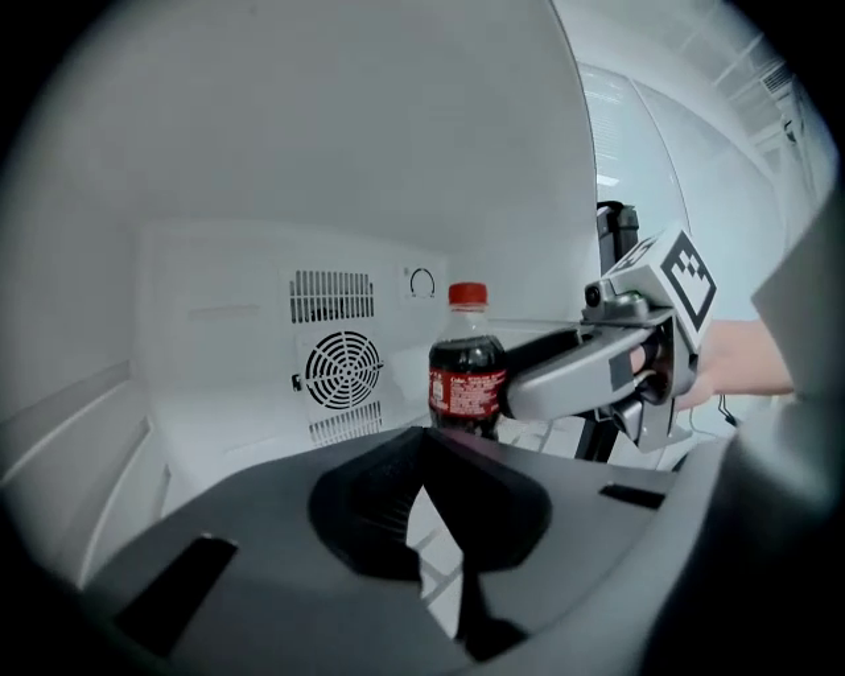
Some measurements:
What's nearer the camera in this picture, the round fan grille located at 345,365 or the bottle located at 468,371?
The bottle is nearer the lens.
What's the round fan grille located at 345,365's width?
The round fan grille located at 345,365: about 3.3 in.
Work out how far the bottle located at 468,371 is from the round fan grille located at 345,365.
About 5.6 in apart.
